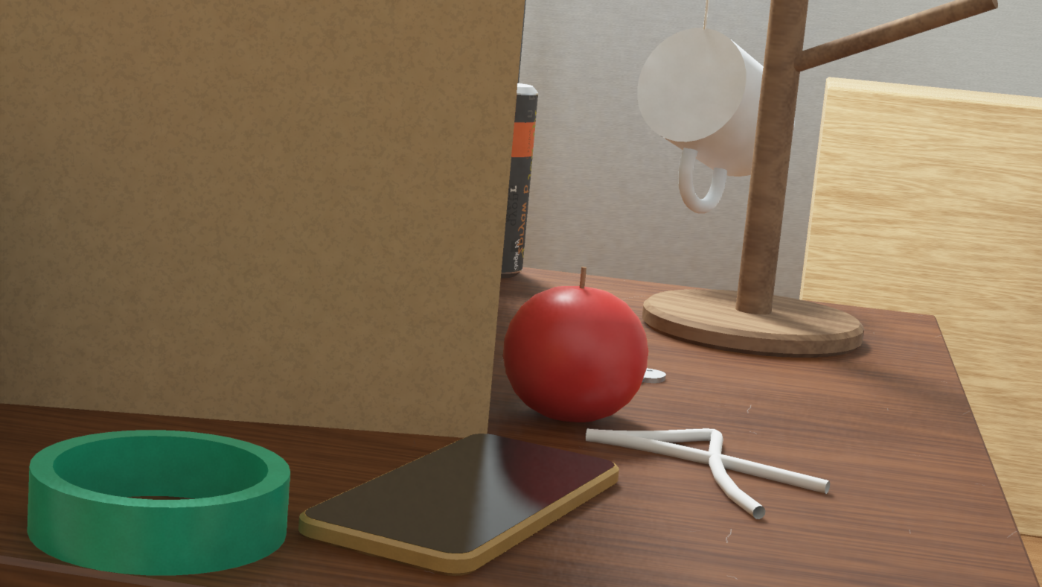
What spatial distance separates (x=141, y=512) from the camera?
1.804 ft

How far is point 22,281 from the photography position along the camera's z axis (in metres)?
0.73

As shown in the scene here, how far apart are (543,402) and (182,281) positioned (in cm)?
17.6

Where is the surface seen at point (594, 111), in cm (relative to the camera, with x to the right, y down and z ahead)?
(19.3, -47.8, 432.8)

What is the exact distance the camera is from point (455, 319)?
0.74 meters

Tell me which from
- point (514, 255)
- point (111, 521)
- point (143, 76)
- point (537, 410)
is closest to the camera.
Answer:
point (111, 521)

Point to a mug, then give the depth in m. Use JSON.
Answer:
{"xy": [703, 106], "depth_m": 1.095}

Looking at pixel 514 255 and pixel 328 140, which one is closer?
pixel 328 140

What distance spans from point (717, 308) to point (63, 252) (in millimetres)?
455

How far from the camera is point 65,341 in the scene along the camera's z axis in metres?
0.74

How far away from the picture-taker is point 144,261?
73.1 centimetres

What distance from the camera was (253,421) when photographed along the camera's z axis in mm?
747

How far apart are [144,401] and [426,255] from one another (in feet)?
0.47

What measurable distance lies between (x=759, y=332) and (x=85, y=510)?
1.697 ft

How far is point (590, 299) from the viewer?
0.78 meters

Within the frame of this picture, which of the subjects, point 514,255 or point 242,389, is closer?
point 242,389

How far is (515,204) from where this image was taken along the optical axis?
45.09 inches

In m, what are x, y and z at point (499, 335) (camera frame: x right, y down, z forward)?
(-0.013, 0.025, 0.972)
